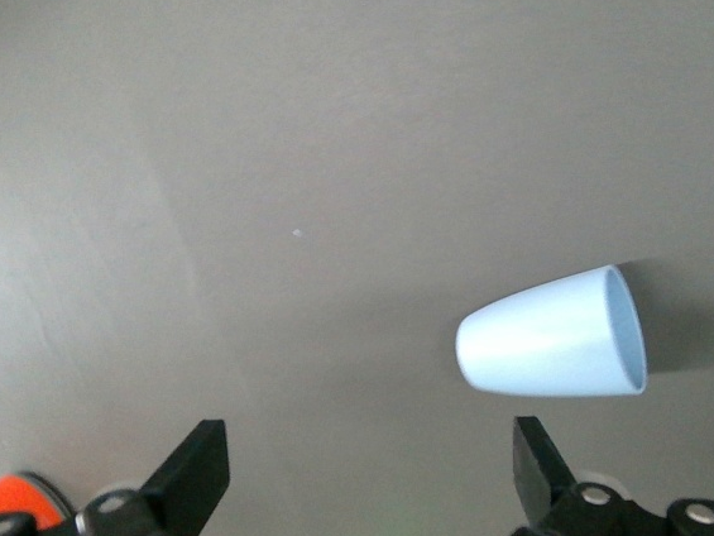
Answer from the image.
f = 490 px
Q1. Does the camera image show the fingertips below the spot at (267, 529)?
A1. no

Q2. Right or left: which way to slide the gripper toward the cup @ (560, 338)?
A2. right

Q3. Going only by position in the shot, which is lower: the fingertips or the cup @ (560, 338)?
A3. the fingertips

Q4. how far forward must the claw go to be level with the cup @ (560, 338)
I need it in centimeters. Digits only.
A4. 12.0

